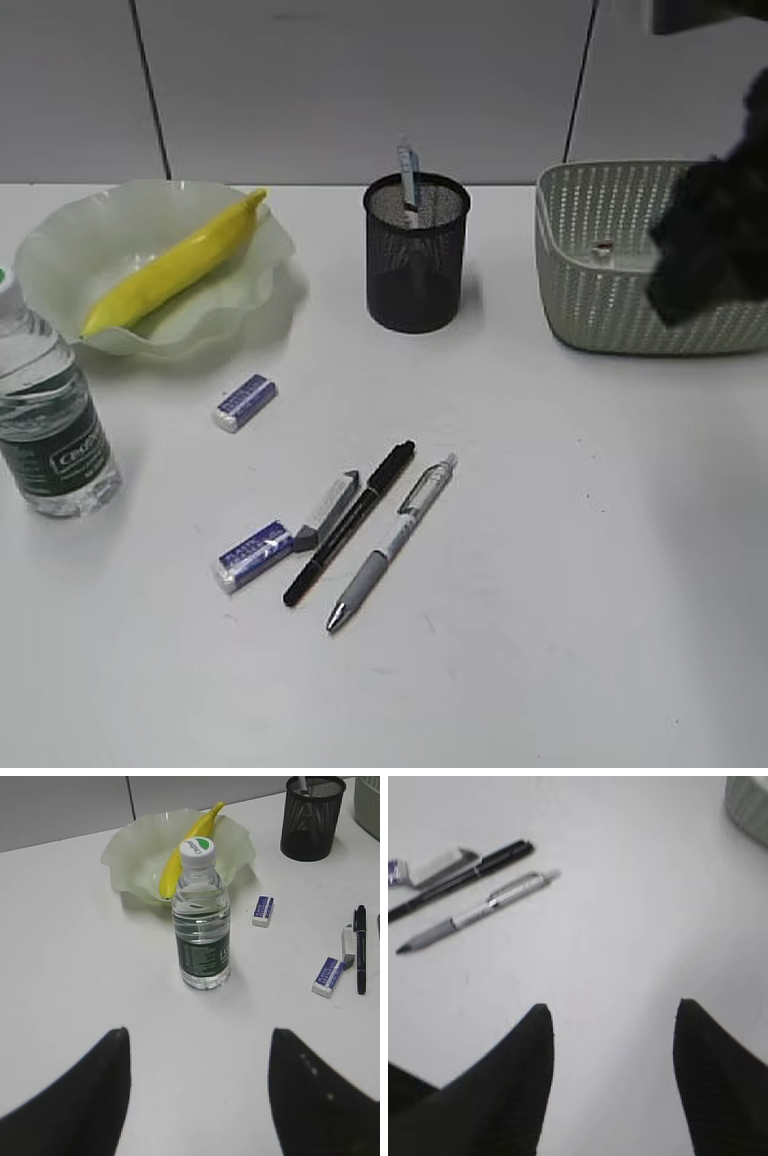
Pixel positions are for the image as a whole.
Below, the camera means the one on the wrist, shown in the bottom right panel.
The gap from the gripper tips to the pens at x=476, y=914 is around 23.1 centimeters.
